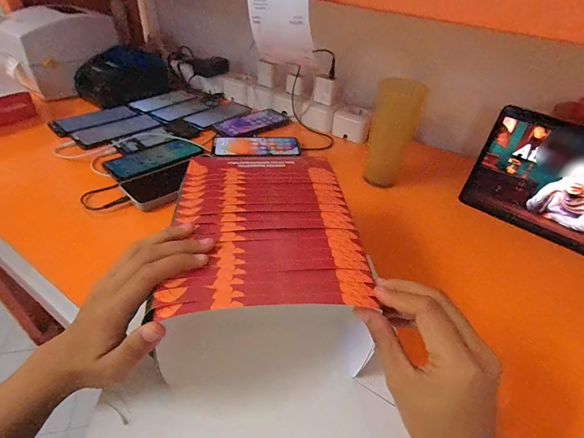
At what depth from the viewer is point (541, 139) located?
1.556 feet

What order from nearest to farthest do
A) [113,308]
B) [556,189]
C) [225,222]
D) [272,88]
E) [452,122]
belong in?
[113,308]
[225,222]
[556,189]
[452,122]
[272,88]

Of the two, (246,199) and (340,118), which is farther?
(340,118)

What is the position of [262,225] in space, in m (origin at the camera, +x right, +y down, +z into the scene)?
(-0.028, 0.006, 0.308)

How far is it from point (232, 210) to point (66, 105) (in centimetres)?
71.5

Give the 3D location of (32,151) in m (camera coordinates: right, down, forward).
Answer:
(-0.559, -0.146, 0.709)

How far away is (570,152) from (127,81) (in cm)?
96.5

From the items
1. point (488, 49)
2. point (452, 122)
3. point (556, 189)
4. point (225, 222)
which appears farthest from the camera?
point (452, 122)

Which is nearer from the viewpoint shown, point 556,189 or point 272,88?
point 556,189

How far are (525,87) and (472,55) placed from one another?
4.43 inches

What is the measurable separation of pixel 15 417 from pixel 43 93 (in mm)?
792

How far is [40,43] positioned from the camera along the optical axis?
0.70 m

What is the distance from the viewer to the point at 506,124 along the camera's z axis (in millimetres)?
493

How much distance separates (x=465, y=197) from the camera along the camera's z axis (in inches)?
22.05

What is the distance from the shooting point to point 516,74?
618 millimetres

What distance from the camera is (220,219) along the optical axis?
0.31m

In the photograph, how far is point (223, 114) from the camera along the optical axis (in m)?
0.84

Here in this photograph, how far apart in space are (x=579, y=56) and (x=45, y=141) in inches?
40.87

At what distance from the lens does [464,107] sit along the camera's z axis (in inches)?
27.07

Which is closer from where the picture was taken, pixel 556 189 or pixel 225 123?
pixel 556 189

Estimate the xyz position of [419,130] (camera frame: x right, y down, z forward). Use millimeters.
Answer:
(283, -198, 743)

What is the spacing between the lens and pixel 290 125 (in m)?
0.77

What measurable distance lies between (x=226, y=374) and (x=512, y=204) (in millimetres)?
485
